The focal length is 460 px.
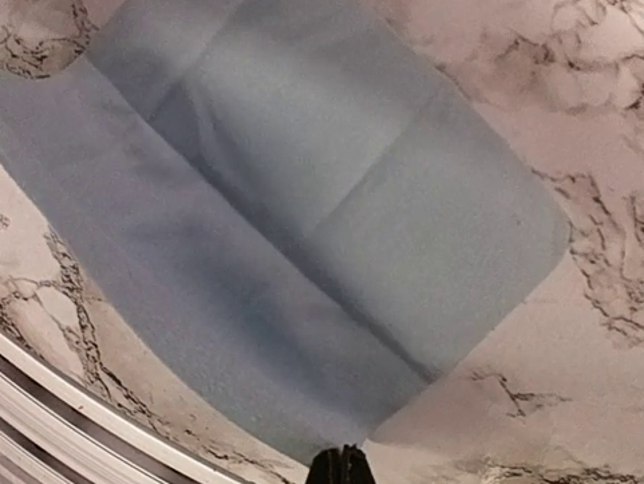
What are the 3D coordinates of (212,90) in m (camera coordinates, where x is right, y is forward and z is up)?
(-0.029, 0.115, 0.040)

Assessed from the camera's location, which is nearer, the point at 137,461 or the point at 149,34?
the point at 149,34

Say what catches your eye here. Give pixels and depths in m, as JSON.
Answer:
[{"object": "blue cloth", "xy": [291, 189], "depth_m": 0.118}]

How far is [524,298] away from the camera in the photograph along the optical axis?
0.117 meters

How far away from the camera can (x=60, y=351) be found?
131 millimetres

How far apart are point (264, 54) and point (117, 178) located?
0.049 metres

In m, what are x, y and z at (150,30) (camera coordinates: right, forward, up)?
(-0.048, 0.114, 0.059)

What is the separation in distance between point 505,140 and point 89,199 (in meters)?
0.104

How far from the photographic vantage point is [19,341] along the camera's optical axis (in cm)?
13.3

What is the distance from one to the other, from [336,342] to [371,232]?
0.029 meters

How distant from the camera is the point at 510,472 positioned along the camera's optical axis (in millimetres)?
126

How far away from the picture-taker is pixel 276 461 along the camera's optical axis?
131 mm

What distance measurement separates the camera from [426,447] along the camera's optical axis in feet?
0.414

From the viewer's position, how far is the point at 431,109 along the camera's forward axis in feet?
0.367

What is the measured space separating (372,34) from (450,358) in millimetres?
89

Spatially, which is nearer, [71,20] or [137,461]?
[71,20]

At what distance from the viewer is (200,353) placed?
0.358ft
